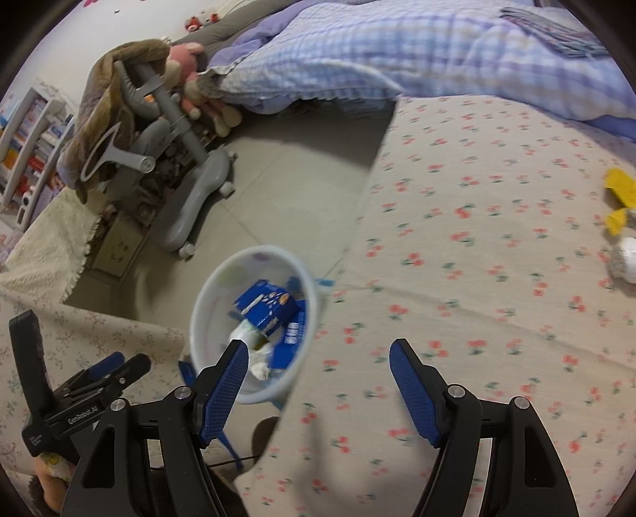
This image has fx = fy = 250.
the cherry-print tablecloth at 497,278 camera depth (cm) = 15.0
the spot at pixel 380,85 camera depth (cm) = 38.3
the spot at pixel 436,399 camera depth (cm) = 6.8
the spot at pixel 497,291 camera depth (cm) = 14.7
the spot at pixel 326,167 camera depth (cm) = 77.1
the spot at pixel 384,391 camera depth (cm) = 16.0
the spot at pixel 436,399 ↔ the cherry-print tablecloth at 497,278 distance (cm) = 13.1
